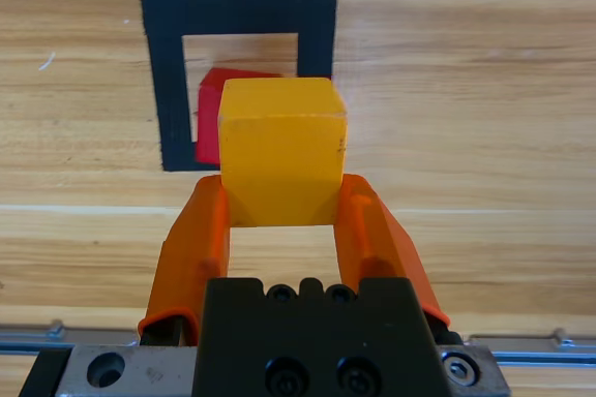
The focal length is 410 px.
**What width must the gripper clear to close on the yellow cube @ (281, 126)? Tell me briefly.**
The yellow cube @ (281, 126) has a width of 3.9 centimeters.

